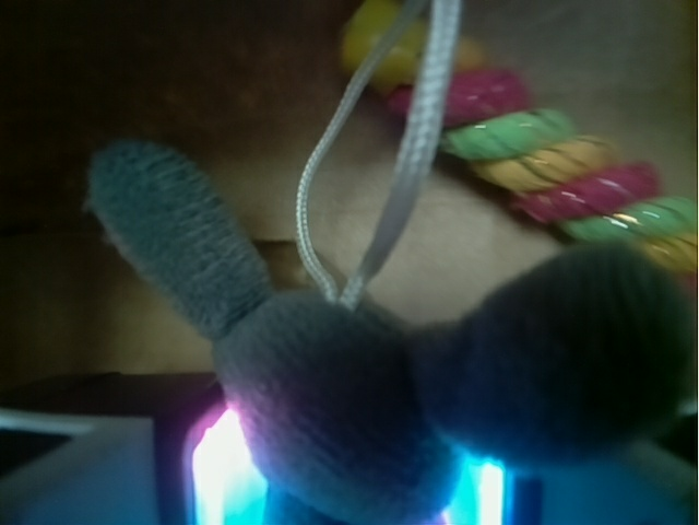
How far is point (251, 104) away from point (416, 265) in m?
0.051

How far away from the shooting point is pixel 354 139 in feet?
0.254

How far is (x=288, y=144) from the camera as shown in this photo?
7.9cm

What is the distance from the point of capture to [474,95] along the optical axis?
62mm

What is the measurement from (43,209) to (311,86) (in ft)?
0.239

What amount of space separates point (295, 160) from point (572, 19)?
6.1 cm

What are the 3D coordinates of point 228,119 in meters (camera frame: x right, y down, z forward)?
(-0.023, -0.032, 0.078)

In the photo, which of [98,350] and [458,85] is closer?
[458,85]

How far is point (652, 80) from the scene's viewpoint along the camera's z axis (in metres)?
0.067

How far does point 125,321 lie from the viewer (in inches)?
3.45

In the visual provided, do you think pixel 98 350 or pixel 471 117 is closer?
pixel 471 117

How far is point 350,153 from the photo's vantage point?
0.078 meters

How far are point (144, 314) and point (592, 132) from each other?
0.111 metres

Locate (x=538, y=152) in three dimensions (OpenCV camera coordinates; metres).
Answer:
(0.039, -0.022, 0.065)

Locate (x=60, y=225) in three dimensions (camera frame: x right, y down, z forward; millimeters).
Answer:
(-69, -11, 88)

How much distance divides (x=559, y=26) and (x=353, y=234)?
2.23 inches

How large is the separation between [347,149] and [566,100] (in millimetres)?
47

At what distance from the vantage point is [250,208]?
83mm

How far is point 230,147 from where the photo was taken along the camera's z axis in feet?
0.263

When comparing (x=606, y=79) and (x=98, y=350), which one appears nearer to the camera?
(x=606, y=79)

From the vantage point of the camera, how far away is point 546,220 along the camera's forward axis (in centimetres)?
7.1
